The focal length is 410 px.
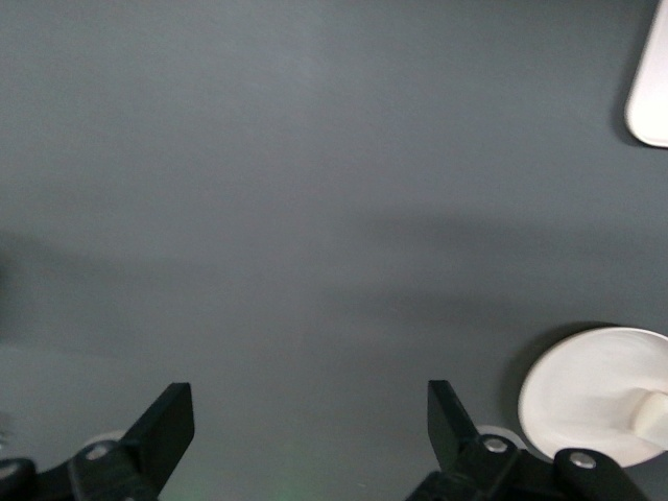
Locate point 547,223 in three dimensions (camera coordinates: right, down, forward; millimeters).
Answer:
(224, -33, 429)

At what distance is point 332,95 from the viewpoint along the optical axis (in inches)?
15.99

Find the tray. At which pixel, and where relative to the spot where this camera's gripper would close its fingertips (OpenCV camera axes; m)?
(652,90), offset (0.310, -0.219, 0.217)

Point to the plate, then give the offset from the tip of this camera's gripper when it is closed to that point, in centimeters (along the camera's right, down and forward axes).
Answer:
[583,391], offset (30.7, 10.3, 31.8)

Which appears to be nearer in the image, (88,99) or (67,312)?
(88,99)

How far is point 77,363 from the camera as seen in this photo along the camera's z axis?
0.535 m

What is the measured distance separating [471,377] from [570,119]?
0.308 metres

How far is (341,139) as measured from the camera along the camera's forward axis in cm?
41.9

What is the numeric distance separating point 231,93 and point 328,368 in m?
0.337

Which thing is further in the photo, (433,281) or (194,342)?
(194,342)

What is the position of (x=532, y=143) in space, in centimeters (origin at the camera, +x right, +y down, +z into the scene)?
(19.7, -11.2, 40.5)

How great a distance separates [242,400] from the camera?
0.533m

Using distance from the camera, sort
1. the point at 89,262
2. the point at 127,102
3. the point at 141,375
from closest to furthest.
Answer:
1. the point at 127,102
2. the point at 89,262
3. the point at 141,375

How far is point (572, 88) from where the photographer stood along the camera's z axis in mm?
387

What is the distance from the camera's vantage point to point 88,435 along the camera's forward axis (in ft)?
1.883

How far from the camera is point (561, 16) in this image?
369mm

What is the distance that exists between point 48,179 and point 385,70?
393mm

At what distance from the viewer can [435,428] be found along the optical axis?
0.458 feet

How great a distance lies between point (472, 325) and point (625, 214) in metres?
0.198
